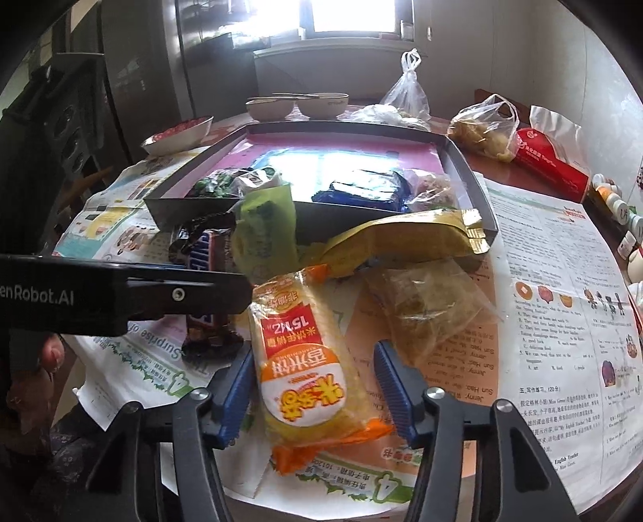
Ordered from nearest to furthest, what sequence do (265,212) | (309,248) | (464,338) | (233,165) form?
(464,338) < (265,212) < (309,248) < (233,165)

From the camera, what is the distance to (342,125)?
1.042 ft

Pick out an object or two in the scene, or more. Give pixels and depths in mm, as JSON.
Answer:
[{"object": "orange rice-cracker pack", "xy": [305, 362], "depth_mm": 94}]

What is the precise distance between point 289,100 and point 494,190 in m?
0.392

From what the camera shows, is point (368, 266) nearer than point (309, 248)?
Yes

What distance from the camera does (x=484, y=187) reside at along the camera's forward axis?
24.7 cm

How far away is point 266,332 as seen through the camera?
107mm

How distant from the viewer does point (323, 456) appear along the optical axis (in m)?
0.086

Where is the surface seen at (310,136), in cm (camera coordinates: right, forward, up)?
(-1.6, 33.6, 18.6)

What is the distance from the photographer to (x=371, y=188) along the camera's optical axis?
17.7 cm

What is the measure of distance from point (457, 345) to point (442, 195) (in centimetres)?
10.2

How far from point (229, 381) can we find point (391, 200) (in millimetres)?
146

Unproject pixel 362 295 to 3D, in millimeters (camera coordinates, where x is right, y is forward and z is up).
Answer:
(25, 152, -22)

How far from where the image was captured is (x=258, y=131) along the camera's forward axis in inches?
13.56

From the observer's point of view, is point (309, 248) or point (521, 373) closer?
point (521, 373)

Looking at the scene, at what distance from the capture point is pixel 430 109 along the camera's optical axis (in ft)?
3.309

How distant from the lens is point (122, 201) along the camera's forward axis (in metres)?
0.290

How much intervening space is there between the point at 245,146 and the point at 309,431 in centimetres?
36.3
